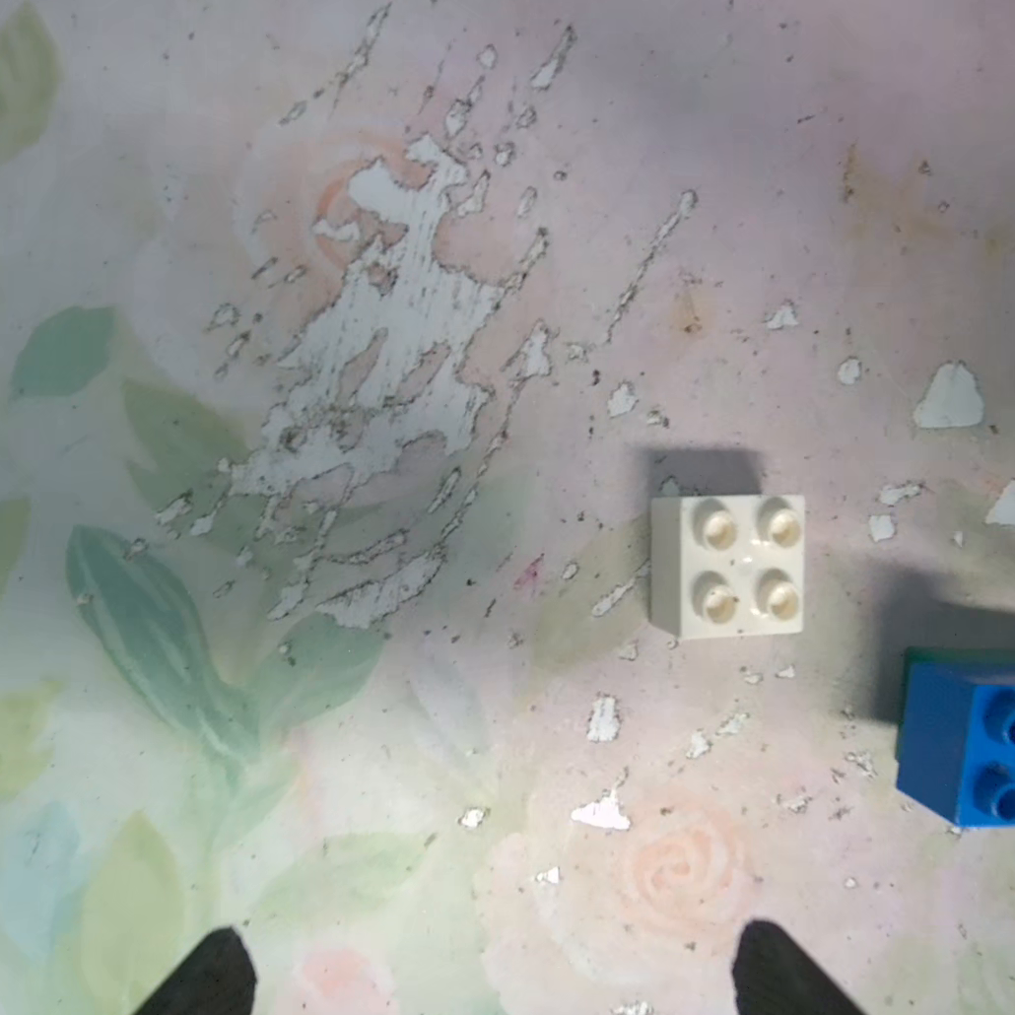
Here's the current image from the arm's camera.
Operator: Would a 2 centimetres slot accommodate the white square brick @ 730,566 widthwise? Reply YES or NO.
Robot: NO.
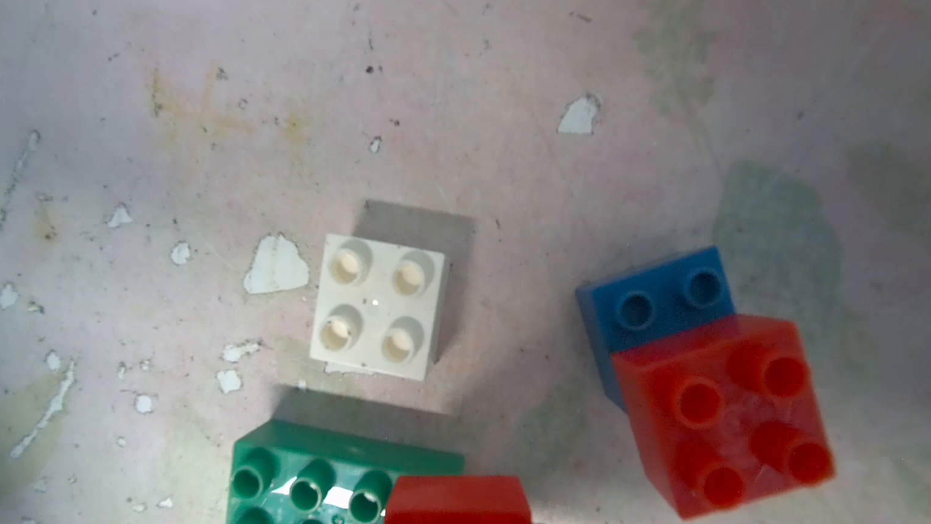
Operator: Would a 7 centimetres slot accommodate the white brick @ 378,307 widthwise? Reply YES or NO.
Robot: YES.
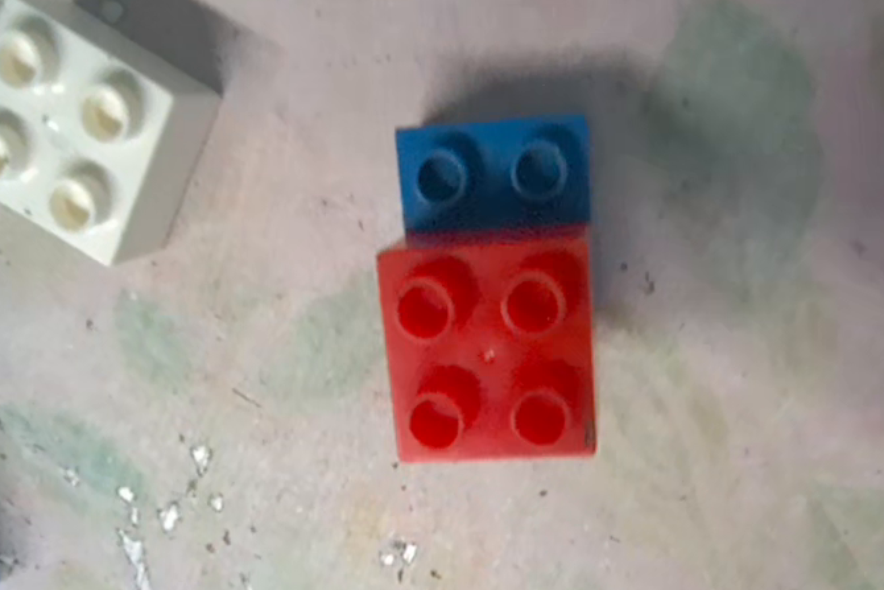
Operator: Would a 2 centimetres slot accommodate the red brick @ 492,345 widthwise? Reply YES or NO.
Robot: NO.
